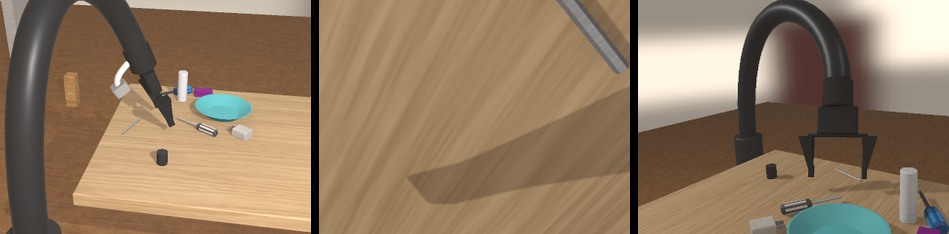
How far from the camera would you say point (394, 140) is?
12.9 cm

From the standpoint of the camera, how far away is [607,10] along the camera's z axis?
11.2 centimetres

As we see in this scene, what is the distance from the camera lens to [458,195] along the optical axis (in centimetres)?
14.5

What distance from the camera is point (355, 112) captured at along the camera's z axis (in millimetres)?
122

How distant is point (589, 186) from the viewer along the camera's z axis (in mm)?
147

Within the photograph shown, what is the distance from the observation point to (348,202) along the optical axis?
0.469 ft

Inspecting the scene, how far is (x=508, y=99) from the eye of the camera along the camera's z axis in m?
0.12

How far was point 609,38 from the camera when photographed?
0.383 feet

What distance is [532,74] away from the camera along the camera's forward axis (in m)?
0.12
